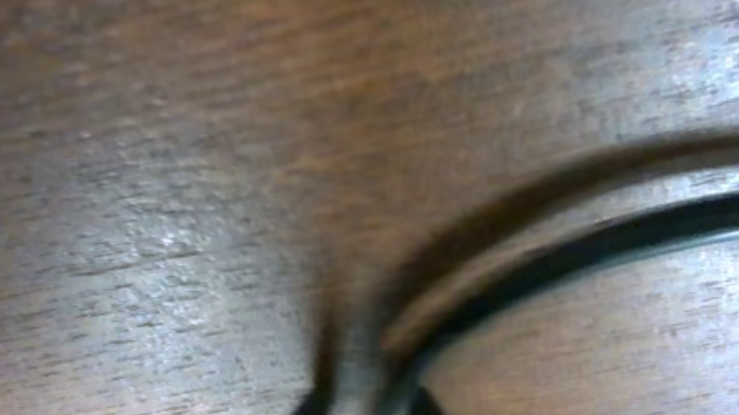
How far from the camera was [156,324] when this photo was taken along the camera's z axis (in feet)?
0.269

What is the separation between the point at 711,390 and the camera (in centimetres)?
9.7

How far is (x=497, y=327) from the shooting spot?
85mm

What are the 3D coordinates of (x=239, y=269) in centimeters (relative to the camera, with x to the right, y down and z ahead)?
(-1.8, 0.9, 7.5)

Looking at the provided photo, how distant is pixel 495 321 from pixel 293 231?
3.5 cm

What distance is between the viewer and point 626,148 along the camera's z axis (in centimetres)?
6.4

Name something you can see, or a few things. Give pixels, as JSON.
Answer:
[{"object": "cable", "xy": [646, 238]}]

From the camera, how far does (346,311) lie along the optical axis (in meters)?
0.081

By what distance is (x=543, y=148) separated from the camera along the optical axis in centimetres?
6.4

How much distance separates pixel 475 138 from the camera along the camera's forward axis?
63 millimetres

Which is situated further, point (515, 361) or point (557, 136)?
point (515, 361)

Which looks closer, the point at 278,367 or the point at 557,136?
the point at 557,136

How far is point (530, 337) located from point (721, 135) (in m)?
0.041

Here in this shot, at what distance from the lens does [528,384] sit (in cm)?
9.5

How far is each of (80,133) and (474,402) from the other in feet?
0.256

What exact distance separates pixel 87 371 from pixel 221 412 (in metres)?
0.024

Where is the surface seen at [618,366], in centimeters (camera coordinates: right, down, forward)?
(4.3, 2.8, 9.2)
